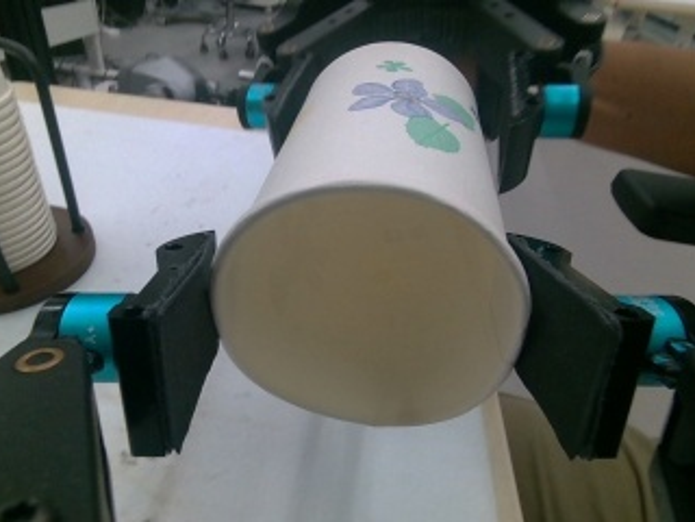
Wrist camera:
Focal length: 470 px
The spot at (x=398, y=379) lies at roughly 89 mm from the camera.
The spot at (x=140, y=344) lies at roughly 70 mm from the camera.
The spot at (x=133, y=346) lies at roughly 70 mm from the camera.
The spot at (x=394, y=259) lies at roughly 79 mm from the camera.
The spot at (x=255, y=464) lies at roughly 209 mm from the camera.
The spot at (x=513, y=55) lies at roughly 147 mm from the camera.
